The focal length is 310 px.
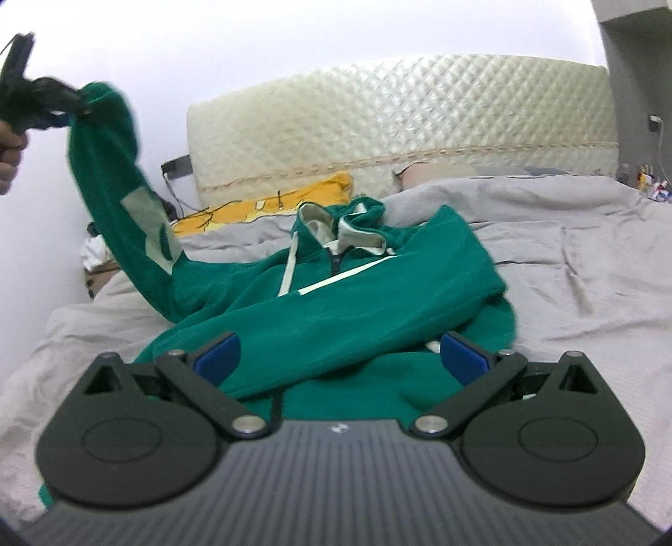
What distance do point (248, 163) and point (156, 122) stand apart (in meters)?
0.544

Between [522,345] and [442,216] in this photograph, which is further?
[442,216]

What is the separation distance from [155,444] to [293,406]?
0.250m

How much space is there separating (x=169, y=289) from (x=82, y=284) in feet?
2.978

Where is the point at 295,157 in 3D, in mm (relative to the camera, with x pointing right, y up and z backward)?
(-166, 364, -1046)

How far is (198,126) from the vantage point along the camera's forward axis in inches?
40.99

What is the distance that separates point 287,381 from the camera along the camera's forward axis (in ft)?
0.951

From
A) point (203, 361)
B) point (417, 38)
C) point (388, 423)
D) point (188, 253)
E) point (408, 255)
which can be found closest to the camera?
point (388, 423)

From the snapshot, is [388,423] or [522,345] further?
[522,345]

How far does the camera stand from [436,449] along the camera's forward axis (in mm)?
48

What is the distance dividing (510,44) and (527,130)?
387 millimetres

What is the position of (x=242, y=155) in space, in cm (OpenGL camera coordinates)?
(-36.7, 38.6, -106.0)

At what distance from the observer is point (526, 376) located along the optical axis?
75 mm

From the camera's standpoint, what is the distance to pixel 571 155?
2.951 ft

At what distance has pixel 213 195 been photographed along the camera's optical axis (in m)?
1.118

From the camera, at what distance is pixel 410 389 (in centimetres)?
25.1

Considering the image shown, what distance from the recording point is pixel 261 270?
553 mm
